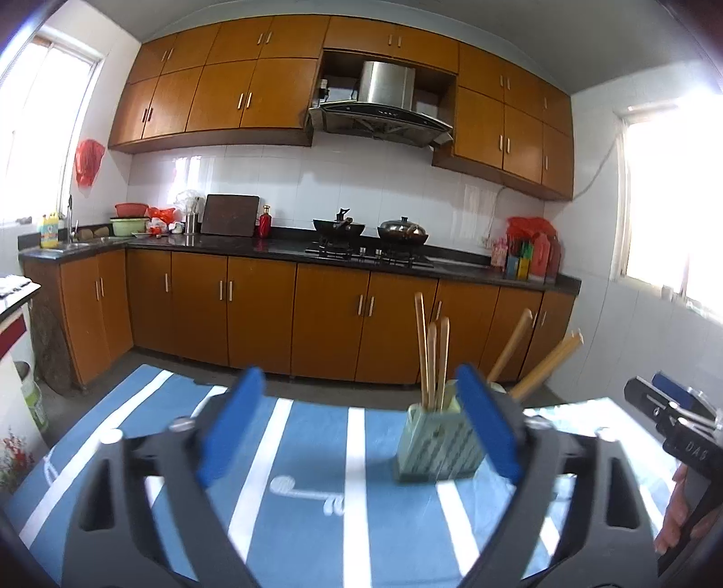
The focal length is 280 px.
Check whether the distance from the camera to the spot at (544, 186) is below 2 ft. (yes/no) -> no
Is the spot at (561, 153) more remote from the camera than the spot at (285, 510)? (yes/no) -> yes
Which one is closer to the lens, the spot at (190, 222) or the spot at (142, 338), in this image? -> the spot at (142, 338)
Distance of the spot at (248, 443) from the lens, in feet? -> about 1.2 ft
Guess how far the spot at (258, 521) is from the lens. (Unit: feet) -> about 0.7 ft
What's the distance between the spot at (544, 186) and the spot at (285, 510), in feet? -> about 7.3 ft
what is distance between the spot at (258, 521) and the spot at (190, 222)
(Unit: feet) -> about 6.6 ft
